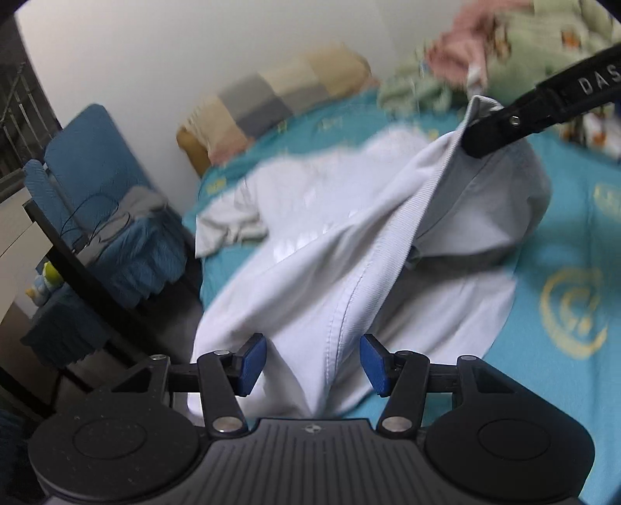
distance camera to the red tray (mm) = can't see any red tray
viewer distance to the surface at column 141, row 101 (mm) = 896
